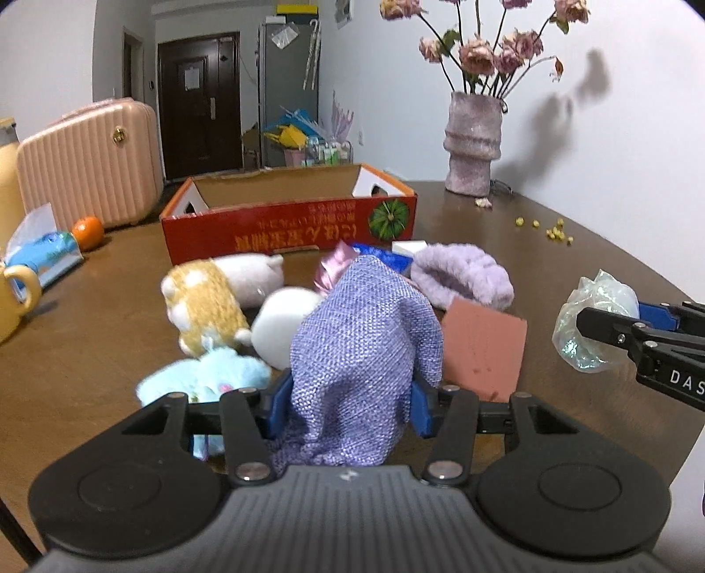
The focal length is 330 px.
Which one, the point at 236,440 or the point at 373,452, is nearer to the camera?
the point at 236,440

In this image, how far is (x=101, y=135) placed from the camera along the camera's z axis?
1.324 ft

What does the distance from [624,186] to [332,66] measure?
2.480 meters

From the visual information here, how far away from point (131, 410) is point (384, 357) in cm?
20.5

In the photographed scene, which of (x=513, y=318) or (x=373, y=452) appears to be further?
(x=513, y=318)

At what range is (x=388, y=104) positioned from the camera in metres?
1.489

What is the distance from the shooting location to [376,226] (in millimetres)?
428

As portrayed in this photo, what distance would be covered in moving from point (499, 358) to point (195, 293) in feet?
0.756

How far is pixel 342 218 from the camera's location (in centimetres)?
40.7

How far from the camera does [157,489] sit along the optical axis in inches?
1.84

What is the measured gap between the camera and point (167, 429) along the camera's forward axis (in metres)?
0.072

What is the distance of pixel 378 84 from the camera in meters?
1.537

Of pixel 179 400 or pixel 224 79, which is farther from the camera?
pixel 224 79

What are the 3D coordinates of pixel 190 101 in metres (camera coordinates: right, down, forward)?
(-2.249, -2.703, 3.647)

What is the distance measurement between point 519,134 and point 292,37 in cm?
266.0

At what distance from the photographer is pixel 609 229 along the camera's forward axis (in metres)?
0.550

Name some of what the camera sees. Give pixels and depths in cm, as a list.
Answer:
- red cardboard box [289, 225]: 39.1 cm
- purple woven pouch [361, 348]: 12.5 cm

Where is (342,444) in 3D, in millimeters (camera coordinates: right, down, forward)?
(-3, 61, 125)
